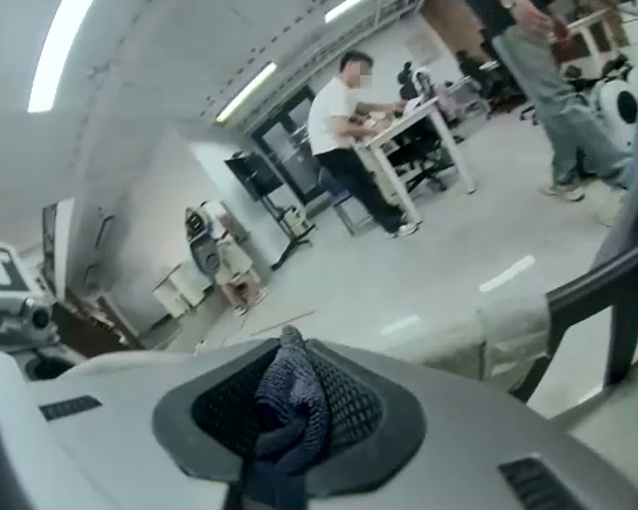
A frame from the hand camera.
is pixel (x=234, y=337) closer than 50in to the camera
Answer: no
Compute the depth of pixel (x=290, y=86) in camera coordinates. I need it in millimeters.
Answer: I'd say 3469mm.
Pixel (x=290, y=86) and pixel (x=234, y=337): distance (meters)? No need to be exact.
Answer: My estimate is 4.62m.
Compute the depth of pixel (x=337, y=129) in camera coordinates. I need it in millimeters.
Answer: 1274mm.
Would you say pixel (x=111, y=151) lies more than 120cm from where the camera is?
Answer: yes
